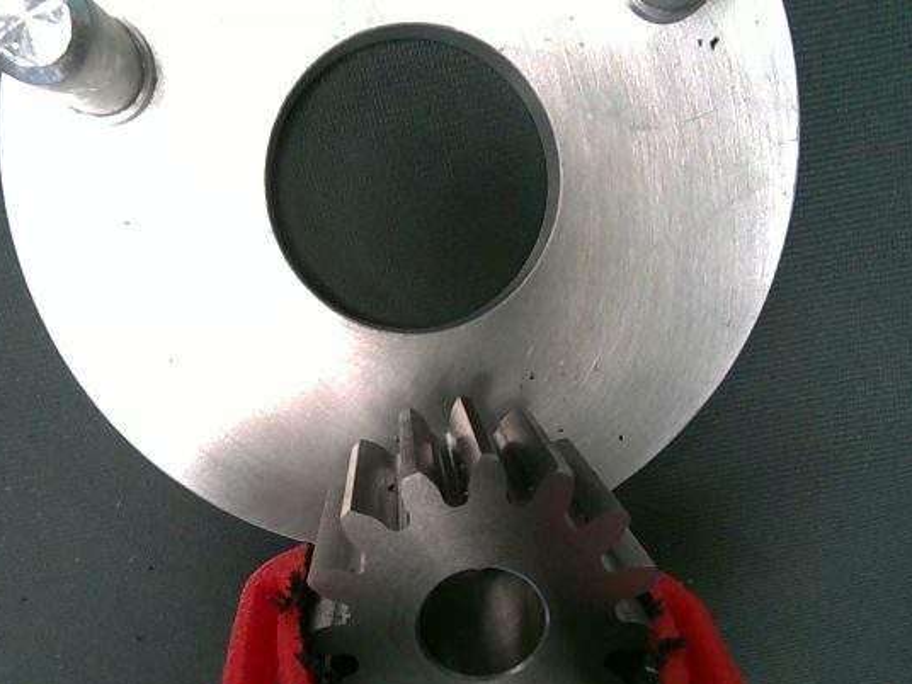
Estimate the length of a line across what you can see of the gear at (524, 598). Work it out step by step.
Actual size: about 4.1 cm
Edge pixels: (317, 544), (645, 630)
Apparent size = sqrt((645 - 317)^2 + (630 - 544)^2) = 339 px
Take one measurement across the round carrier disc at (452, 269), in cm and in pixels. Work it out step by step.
Actual size: about 13.2 cm
Edge pixels: (22, 269), (775, 269)
Apparent size = 775 - 22 = 753 px
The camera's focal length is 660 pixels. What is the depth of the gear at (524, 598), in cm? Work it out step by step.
Distance = focal length * actual size / apparent size = 660 * 4.1 / 339 = 8.0 cm
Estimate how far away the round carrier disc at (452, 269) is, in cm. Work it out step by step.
Distance = focal length * actual size / apparent size = 660 * 13.2 / 753 = 11.6 cm
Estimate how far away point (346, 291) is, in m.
0.121
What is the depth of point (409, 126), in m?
0.115
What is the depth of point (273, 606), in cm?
8.2
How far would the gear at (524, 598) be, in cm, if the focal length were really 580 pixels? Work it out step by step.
Distance = focal length * actual size / apparent size = 580 * 4.1 / 339 = 7.0 cm
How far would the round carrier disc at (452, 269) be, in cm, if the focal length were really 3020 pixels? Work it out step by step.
Distance = focal length * actual size / apparent size = 3020 * 13.2 / 753 = 52.9 cm
